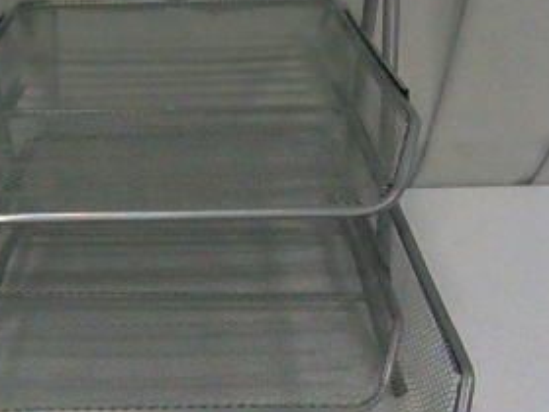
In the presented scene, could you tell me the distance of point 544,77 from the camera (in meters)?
0.72

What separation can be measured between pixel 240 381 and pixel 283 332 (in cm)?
6.2

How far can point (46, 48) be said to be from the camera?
0.65 metres

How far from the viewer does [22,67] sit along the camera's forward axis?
0.65 meters

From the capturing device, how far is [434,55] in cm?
69.7

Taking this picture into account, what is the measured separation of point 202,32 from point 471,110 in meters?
0.25

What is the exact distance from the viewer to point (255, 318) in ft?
1.87

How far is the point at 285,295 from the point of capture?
595mm

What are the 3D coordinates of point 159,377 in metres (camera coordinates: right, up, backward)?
(-0.076, -0.114, -0.507)

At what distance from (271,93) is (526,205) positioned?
0.26 m

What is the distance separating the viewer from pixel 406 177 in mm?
378

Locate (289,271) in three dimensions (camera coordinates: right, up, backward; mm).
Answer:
(10, -53, -626)

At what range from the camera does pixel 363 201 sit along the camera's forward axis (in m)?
0.41

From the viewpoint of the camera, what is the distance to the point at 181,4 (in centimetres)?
65.0

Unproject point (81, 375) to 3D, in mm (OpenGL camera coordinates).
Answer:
(-129, -113, -504)

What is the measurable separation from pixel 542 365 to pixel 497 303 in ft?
0.24

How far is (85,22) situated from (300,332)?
31.5 cm

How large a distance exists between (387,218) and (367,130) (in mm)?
53
